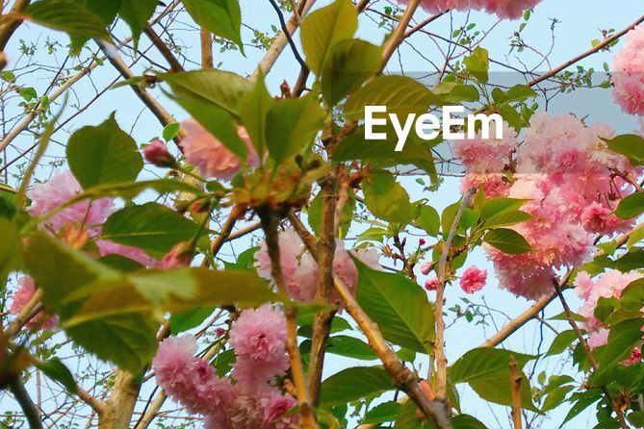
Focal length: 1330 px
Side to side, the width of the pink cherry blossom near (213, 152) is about 0.043m.
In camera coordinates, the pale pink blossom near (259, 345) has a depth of 0.803m.
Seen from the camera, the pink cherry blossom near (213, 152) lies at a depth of 0.709m.
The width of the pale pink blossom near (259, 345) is 0.047m.
